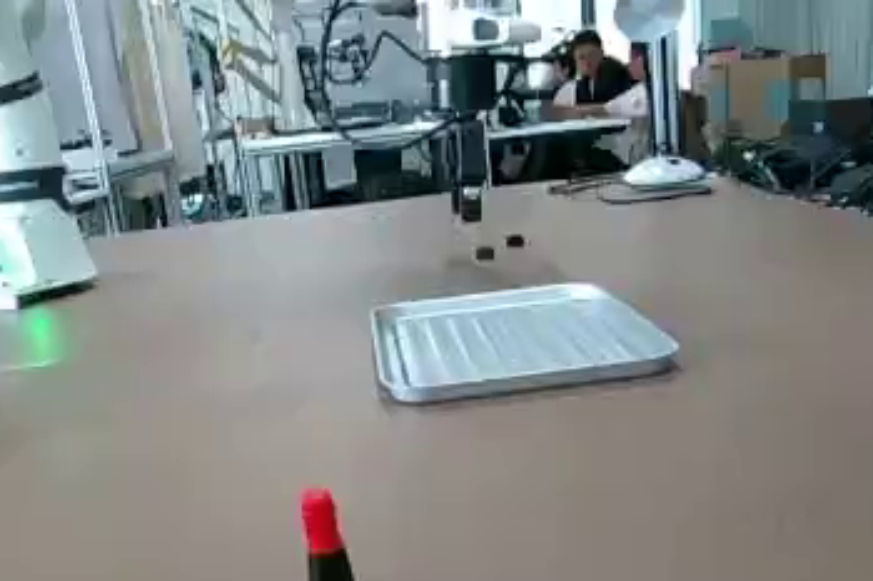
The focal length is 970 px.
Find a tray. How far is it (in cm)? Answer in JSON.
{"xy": [495, 342], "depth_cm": 72.4}
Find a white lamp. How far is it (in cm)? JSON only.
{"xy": [649, 6], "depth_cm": 151.2}
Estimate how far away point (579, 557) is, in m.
0.400
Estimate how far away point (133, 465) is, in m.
0.563
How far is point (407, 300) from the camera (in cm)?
93.1
